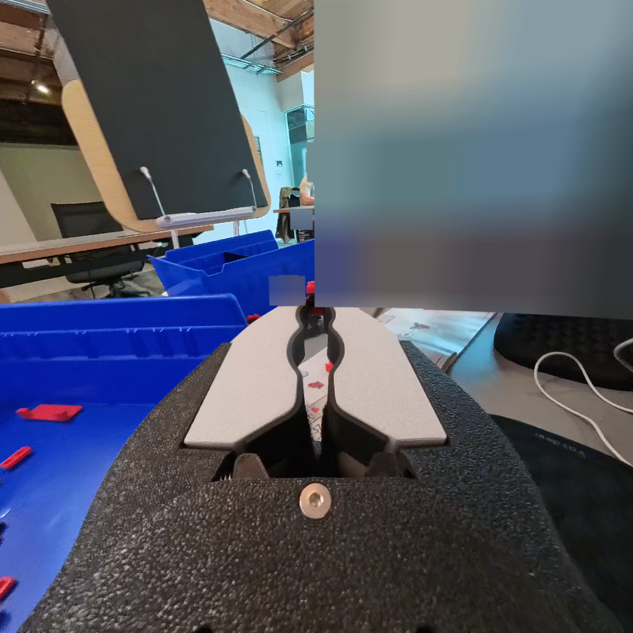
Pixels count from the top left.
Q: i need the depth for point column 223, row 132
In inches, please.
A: 22.5 inches
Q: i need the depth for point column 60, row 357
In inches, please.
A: 9.3 inches
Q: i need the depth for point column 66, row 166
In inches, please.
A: 180.6 inches
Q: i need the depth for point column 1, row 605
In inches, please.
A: 5.1 inches
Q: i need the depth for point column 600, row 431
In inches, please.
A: 6.9 inches
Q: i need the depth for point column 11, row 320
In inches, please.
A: 8.9 inches
